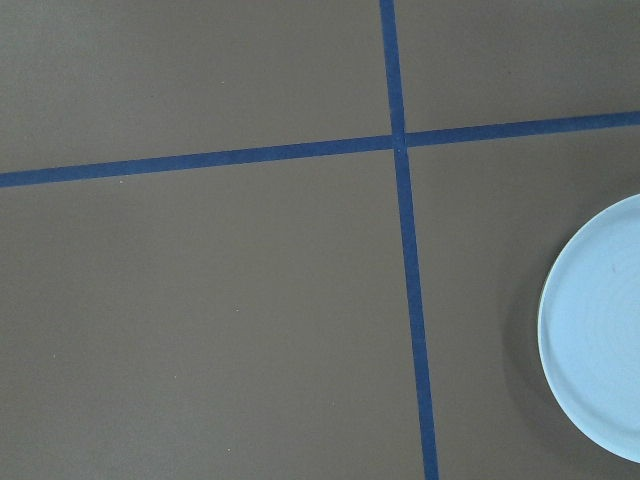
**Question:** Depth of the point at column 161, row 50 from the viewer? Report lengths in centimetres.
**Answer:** 34.3 cm

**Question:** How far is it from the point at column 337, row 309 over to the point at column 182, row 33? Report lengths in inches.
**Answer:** 9.1 in

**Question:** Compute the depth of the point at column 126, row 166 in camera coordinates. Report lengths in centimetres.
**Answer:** 34.4 cm

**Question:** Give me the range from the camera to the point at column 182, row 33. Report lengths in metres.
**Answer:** 0.342 m

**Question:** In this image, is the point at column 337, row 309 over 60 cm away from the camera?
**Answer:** No

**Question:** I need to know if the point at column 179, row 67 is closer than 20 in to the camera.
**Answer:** Yes

